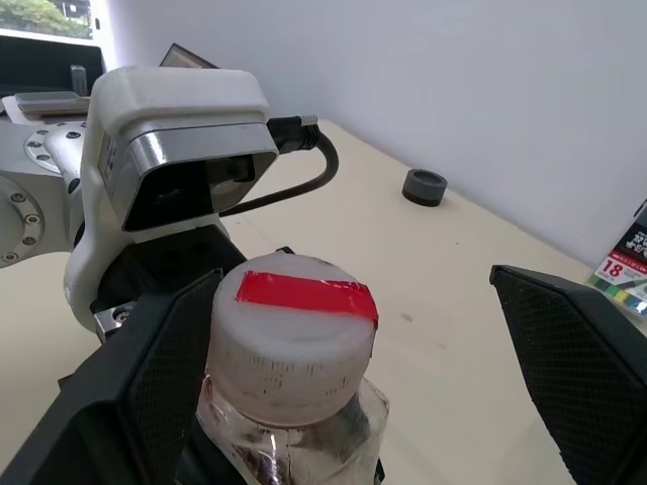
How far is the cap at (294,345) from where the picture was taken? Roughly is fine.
0.09 meters from the camera.
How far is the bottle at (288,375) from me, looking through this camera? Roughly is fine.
It's about 0.08 meters away.
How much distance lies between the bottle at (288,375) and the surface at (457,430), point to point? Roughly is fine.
0.24 meters
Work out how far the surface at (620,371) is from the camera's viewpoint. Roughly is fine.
Its depth is about 0.06 meters.
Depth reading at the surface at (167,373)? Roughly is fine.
The surface at (167,373) sits about 0.07 meters away.
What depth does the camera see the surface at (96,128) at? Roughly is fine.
Roughly 0.11 meters from the viewpoint.
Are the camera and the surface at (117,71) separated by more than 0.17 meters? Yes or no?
No
